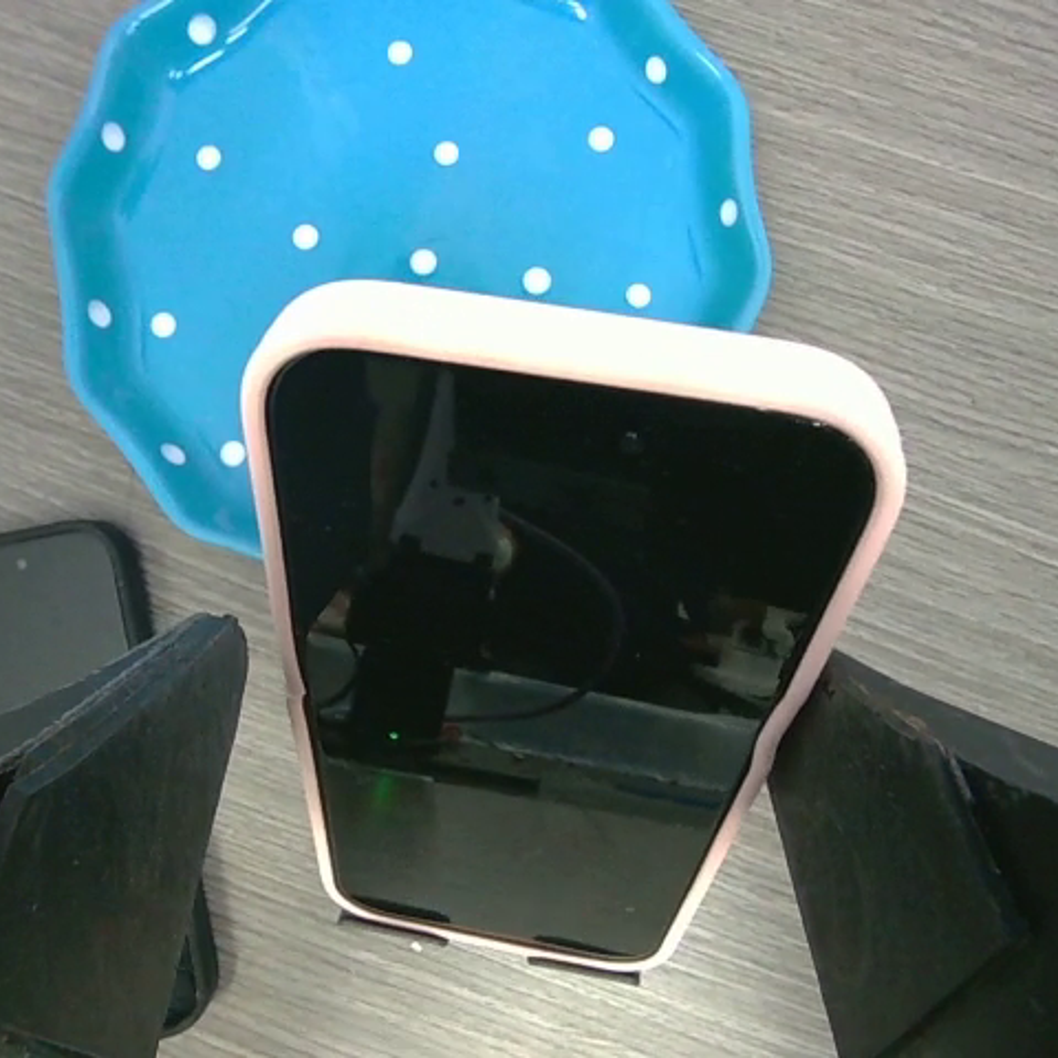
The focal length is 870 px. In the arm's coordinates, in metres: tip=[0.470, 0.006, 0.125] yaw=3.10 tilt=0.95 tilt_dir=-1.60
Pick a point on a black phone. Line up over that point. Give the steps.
Black phone: at (16, 629)
Where the gripper would land: (493, 639)
Gap right in the picture ≈ -0.141 m
Gap up in the picture ≈ -0.001 m
Picture right, in the arm's axes = (cos(yaw), sin(yaw)) = (cos(3.10), sin(3.10)) = (-0.999, 0.042)
Picture up, in the arm's axes = (-sin(yaw), cos(yaw)) = (-0.042, -0.999)
Move = gap right × picture right + gap up × picture up = -0.141 × (-0.999, 0.042) + (-0.001) × (-0.042, -0.999) = (0.141, -0.005) m
New position = tip + move = (0.470, 0.006) + (0.141, -0.005) = (0.611, 0.001) m
Distance to move = √(0.141² + (-0.005)²) = 0.141 m
Lined up to begin with (within 0.02 m)? 0.141 ≥ 0.02, so no
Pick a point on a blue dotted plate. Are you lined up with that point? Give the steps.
Blue dotted plate: at (402, 199)
Where the gripper would land: (493, 639)
Gap right in the picture ≈ -0.029 m
Gap up in the picture ≈ 0.121 m
Picture right, in the arm's axes = (cos(yaw), sin(yaw)) = (cos(3.10), sin(3.10)) = (-0.999, 0.042)
Picture up, in the arm's axes = (-sin(yaw), cos(yaw)) = (-0.042, -0.999)
Move = gap right × picture right + gap up × picture up = -0.029 × (-0.999, 0.042) + 0.121 × (-0.042, -0.999) = (0.024, -0.122) m
New position = tip + move = (0.470, 0.006) + (0.024, -0.122) = (0.494, -0.116) m
Distance to move = √(0.024² + (-0.122)²) = 0.124 m
Lined up (within 0.02 m)? 0.124 ≥ 0.02, so no
